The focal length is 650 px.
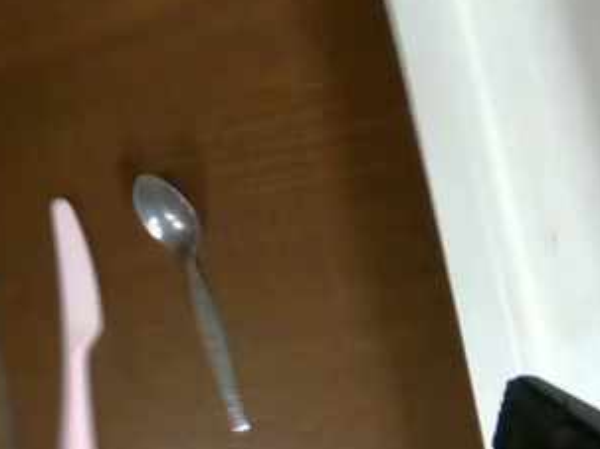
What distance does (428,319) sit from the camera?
0.968 feet

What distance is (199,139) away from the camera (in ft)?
1.04

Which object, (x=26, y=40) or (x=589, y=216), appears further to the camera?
(x=26, y=40)

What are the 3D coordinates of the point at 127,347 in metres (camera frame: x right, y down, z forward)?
(-0.092, 0.065, 0.336)

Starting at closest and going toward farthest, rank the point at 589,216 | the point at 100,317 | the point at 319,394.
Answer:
the point at 589,216
the point at 319,394
the point at 100,317

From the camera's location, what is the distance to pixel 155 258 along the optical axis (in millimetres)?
328

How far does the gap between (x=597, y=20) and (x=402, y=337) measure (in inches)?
5.94

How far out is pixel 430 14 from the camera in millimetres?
237

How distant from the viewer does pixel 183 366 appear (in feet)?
1.08

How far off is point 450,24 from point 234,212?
0.421 feet

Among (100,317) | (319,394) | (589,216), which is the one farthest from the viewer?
(100,317)

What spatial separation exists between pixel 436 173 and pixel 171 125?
14.3 centimetres

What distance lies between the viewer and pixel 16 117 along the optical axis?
345 millimetres

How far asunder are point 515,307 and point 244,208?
0.411 feet

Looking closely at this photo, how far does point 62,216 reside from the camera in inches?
13.39

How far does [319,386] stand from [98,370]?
0.401 ft

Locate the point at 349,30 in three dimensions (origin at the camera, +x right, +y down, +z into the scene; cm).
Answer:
(2.2, -8.8, 29.3)

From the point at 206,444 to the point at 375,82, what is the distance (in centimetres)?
19.5

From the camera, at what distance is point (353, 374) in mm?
305

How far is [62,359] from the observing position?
1.140 ft

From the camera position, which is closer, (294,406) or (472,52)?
(472,52)

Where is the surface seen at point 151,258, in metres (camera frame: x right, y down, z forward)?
(-0.078, 0.018, 0.329)

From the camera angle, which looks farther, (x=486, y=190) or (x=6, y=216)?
(x=6, y=216)
